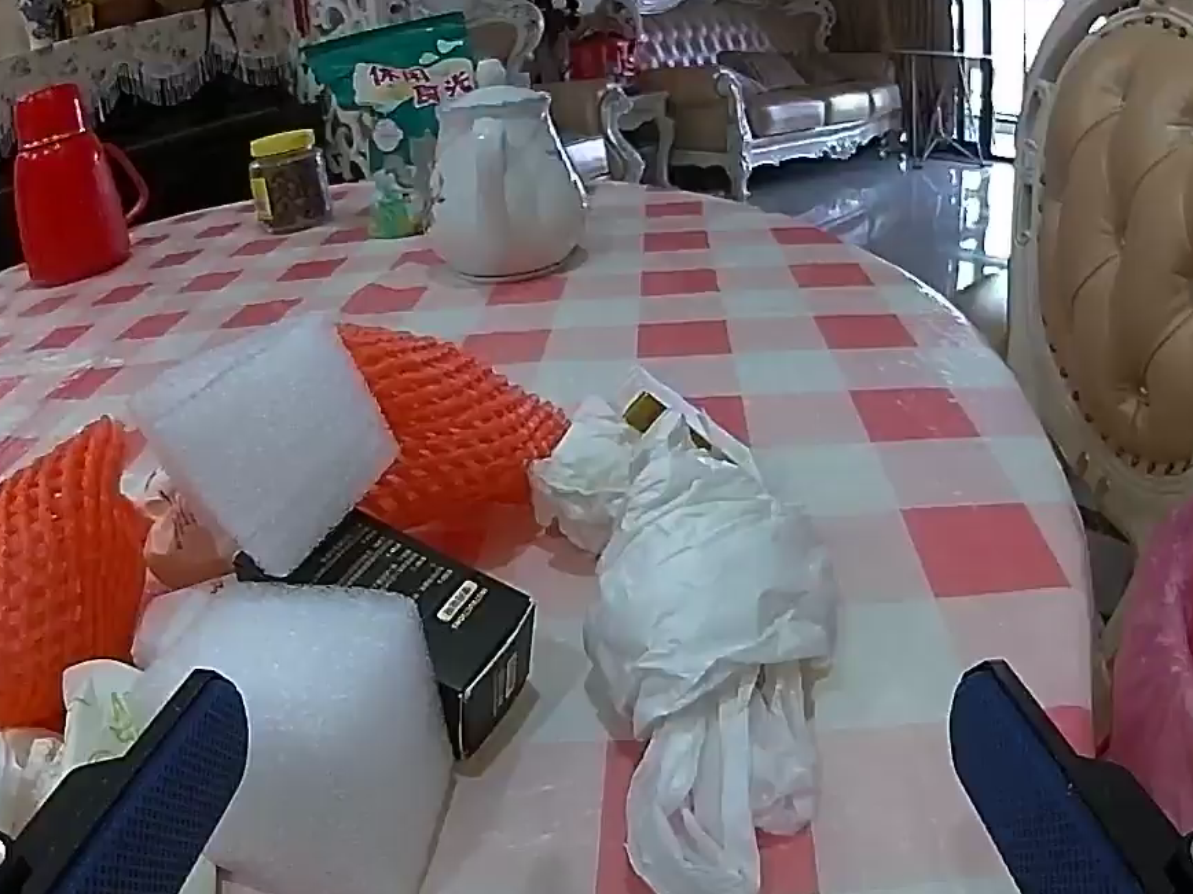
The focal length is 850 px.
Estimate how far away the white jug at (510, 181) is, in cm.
65.1
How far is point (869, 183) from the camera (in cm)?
467.0
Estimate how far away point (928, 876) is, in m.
0.184
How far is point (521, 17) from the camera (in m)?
3.550
